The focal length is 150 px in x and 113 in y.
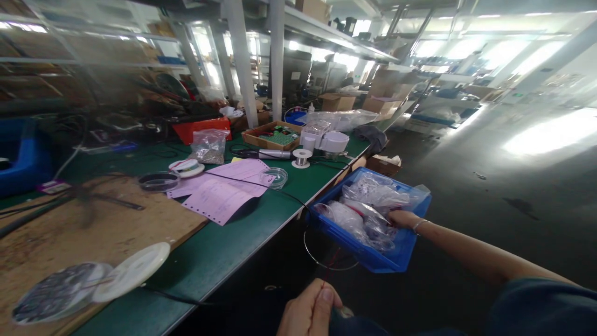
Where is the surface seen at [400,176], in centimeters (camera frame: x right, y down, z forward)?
(134.4, 17.8, 192.7)

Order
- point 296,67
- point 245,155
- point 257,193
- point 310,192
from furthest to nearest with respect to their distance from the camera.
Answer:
point 296,67
point 245,155
point 310,192
point 257,193

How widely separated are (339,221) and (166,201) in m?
0.46

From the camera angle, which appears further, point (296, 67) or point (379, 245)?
point (296, 67)

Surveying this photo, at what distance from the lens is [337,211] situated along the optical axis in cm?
48.0

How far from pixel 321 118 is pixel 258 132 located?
0.30 meters

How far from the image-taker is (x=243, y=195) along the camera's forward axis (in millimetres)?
287

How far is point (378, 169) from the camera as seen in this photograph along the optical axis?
1.55 meters

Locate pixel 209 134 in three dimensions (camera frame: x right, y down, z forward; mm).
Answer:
(-312, -148, 502)

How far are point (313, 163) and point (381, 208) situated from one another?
34.7 centimetres

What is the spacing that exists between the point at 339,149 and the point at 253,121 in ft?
1.24

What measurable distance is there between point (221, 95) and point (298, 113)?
15.18 inches

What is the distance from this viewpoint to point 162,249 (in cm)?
20.1

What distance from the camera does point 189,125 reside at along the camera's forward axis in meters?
0.47

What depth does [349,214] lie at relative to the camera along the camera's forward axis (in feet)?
1.59

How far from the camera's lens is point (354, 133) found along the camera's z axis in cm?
69.4

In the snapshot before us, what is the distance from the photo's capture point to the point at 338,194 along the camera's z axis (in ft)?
1.98

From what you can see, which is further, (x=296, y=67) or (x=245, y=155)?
(x=296, y=67)

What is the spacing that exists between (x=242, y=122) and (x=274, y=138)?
191 millimetres

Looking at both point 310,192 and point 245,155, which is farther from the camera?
point 245,155

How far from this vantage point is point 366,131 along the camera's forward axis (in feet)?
2.12

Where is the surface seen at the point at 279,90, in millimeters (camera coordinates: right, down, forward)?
(-84, -416, 598)

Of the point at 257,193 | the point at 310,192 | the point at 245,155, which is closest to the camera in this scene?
the point at 257,193
